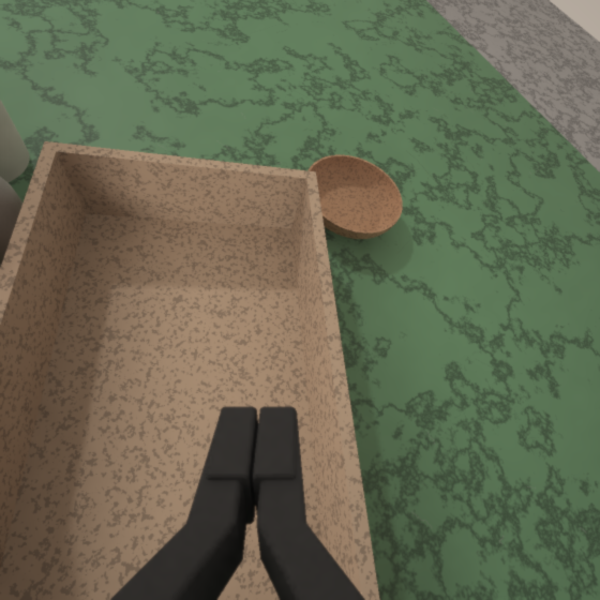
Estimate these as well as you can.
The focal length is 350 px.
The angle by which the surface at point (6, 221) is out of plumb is 13 deg.
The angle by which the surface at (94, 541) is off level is 0 deg.
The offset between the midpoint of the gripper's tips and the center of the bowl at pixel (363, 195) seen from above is 21.3 cm.
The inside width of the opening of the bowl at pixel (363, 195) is 8.1 cm.
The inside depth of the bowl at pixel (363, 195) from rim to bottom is 1.8 cm.
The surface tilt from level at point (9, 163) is 89 deg.
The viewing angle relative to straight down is 30 deg.
